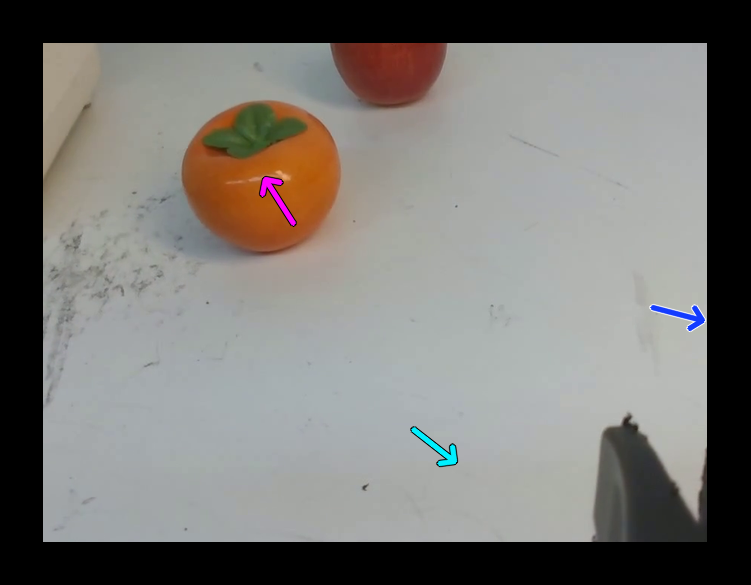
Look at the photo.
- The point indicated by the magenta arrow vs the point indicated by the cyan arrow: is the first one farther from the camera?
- yes
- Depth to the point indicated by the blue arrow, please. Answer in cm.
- 32.6 centimeters
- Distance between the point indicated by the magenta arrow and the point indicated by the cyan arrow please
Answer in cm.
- 17.6 centimeters
